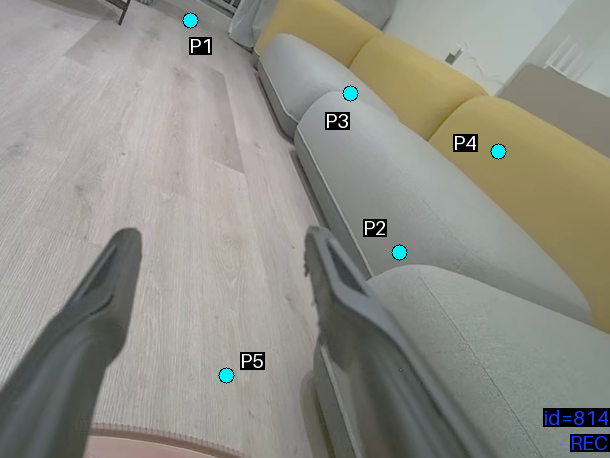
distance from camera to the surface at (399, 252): 1.08m
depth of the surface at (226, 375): 0.74m
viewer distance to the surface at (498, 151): 1.74m
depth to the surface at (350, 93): 1.88m
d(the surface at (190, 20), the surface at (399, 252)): 2.80m
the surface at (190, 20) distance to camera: 3.01m
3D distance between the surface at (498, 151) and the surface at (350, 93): 0.64m
